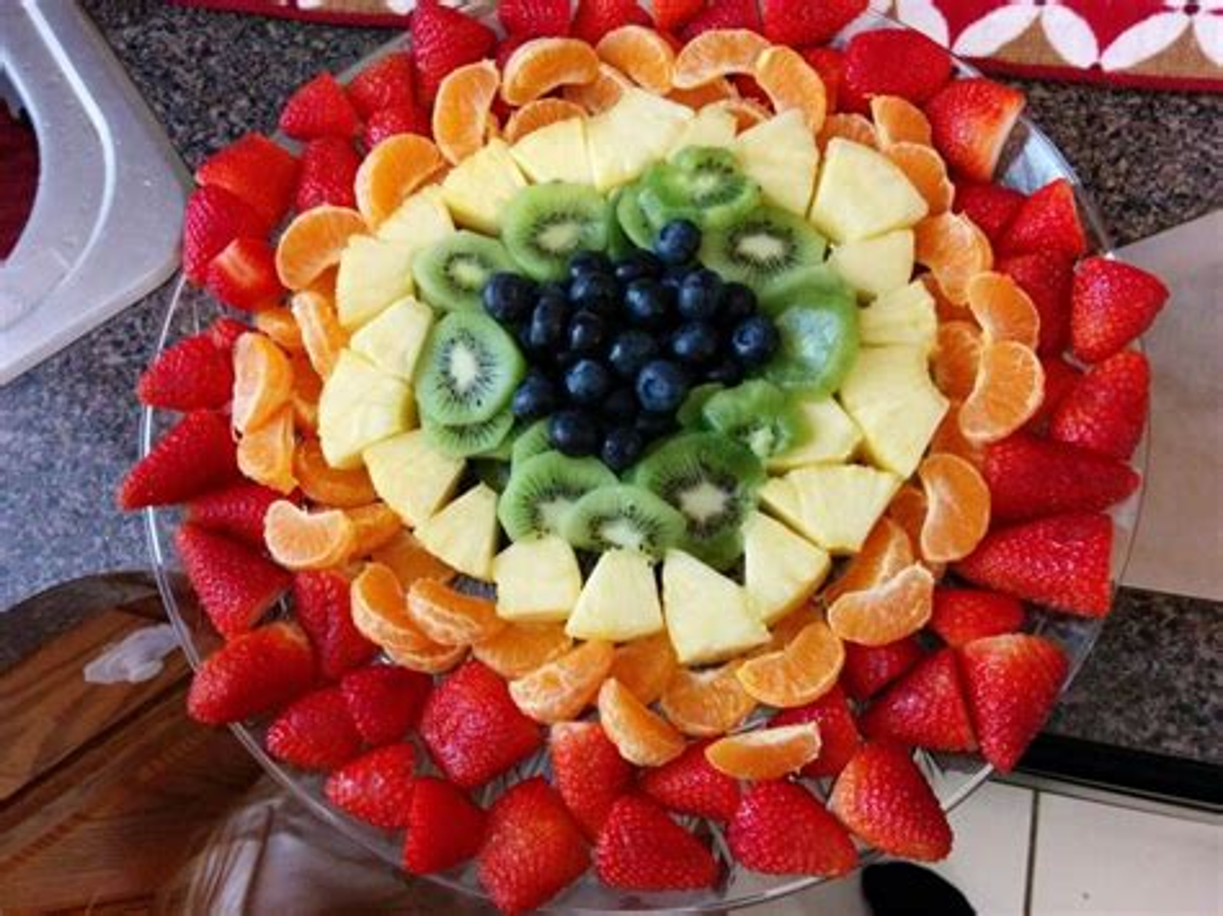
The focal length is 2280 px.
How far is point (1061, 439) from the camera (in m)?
0.74
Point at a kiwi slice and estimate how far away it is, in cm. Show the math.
Location: (705, 491)
Edges: (677, 437), (736, 558)
Apparent size = √((736 - 677)² + (558 - 437)²) = 135 px
Physical size ≈ 4.4 cm
Distance = focal length × physical size / apparent size = 2280 × 4.4 / 135 = 74.3 cm
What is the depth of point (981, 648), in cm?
71.9
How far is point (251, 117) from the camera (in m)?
0.91
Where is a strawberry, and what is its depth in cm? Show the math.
Location: (1048, 563)
Edges: (961, 561), (1108, 563)
Apparent size = √((1108 - 961)² + (563 - 561)²) = 147 px
Physical size ≈ 4.7 cm
Distance = focal length × physical size / apparent size = 2280 × 4.7 / 147 = 72.9 cm
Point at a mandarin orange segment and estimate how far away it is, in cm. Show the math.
Location: (563, 685)
Edges: (522, 710), (612, 651)
Apparent size = √((612 - 522)² + (710 - 651)²) = 108 px
Physical size ≈ 3.4 cm
Distance = focal length × physical size / apparent size = 2280 × 3.4 / 108 = 71.8 cm
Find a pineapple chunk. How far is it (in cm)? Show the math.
Location: (894, 403)
Edges: (883, 347), (906, 476)
Apparent size = √((906 - 883)² + (476 - 347)²) = 131 px
Physical size ≈ 4.2 cm
Distance = focal length × physical size / apparent size = 2280 × 4.2 / 131 = 73.1 cm
